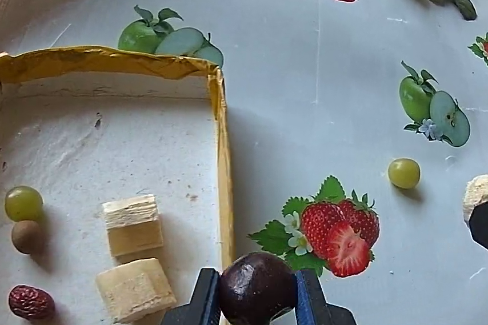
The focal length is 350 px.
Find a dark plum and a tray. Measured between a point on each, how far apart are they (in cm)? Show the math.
Dark plum: pixel (259, 283), depth ≈ 11.2 cm
Tray: pixel (91, 126), depth ≈ 23.4 cm
Gap across the image ≈ 14.3 cm
Depth gap = 23.4 - 11.2 = 12.2 cm
Straight-line distance = √(gap across the image² + depth gap²) = √(14.3² + 12.2²) = 18.8 cm
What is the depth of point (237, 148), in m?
0.252
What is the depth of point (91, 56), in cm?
21.9
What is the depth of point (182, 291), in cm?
20.0
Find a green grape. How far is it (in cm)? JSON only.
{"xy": [21, 203], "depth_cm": 18.2}
